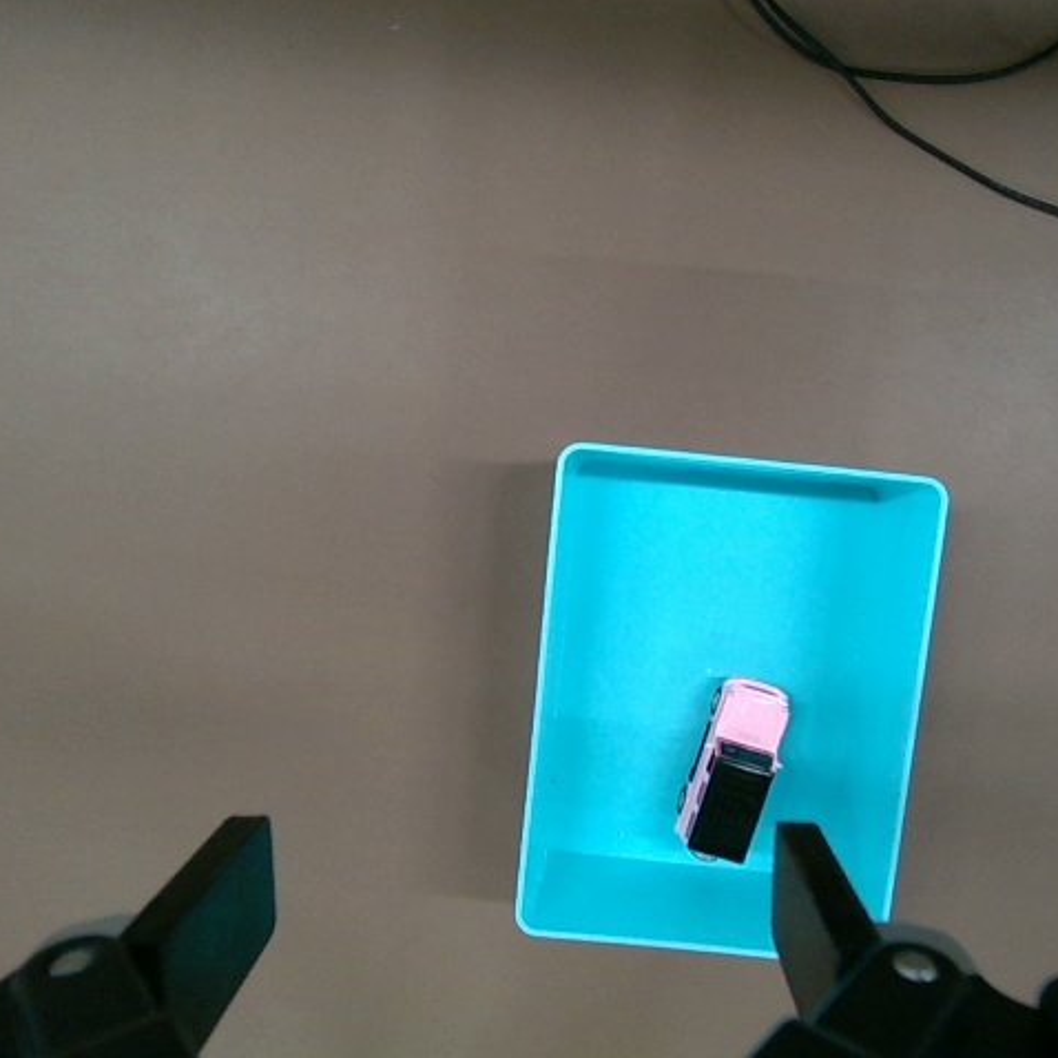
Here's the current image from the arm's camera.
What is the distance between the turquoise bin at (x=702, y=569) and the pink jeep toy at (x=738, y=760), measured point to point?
0.136m

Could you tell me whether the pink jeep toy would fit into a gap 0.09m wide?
Yes

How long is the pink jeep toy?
0.125m

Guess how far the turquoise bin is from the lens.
0.628m

